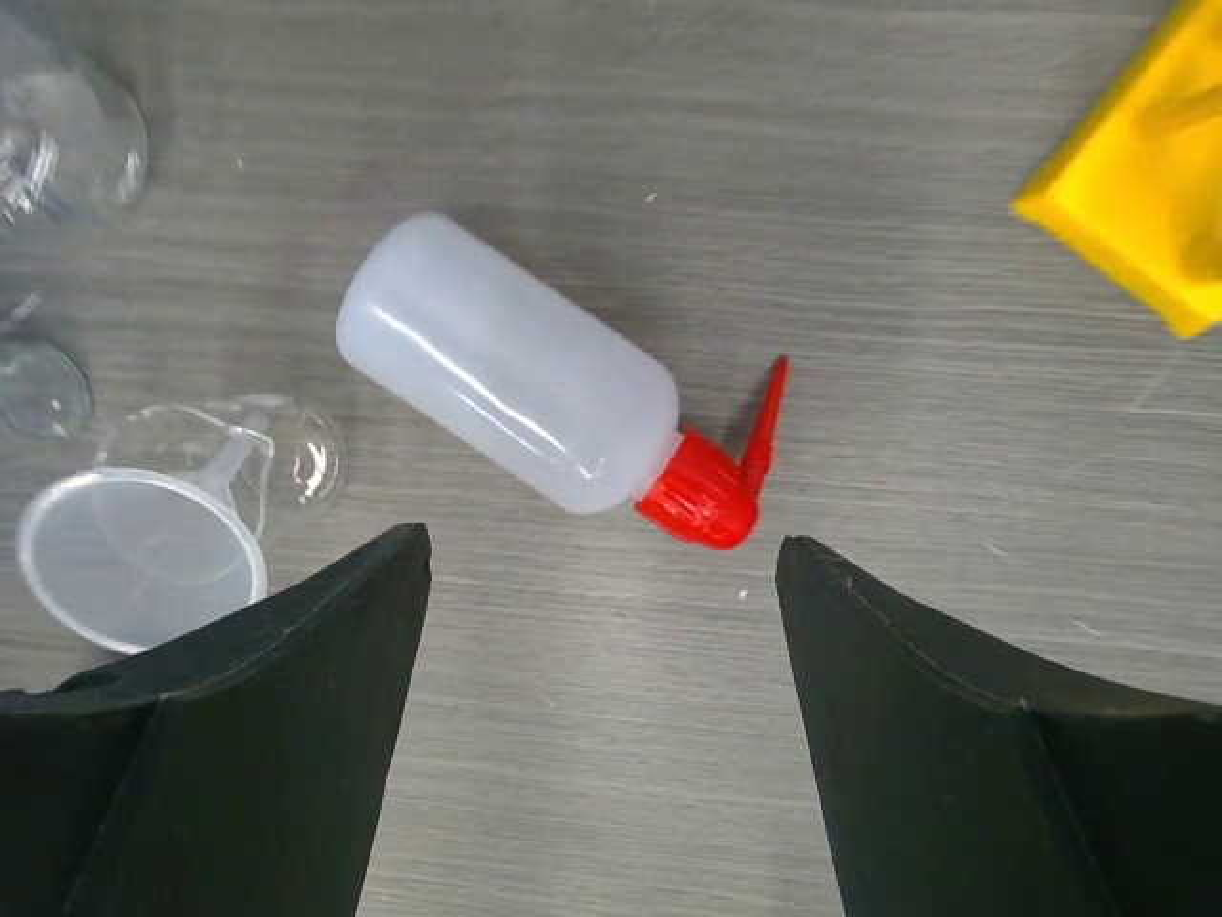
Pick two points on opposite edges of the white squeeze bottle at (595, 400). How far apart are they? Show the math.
Real size ≈ 14.8 cm
Opposite edges: (347, 297), (766, 472)
Size in pixels = √((766 - 347)² + (472 - 297)²) = 454 px
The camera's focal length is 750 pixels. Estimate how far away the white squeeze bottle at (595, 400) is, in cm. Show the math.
Distance = focal length · real size / size in pixels = 750 · 14.8 / 454 = 24.4 cm
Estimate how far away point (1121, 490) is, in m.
0.27
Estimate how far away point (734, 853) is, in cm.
31.5
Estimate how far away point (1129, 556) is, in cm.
27.7
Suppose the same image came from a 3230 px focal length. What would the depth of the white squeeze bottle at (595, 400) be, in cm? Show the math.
Distance = focal length · real size / size in pixels = 3230 · 14.8 / 454 = 105.3 cm
